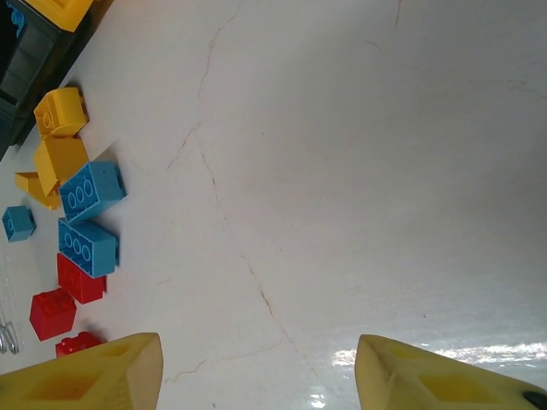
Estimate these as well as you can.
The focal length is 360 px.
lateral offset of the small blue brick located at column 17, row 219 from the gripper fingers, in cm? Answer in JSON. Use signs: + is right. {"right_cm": -27}
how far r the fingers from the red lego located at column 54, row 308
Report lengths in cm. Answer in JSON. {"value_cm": 34}
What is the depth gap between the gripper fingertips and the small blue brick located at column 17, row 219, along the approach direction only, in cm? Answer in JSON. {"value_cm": 29}
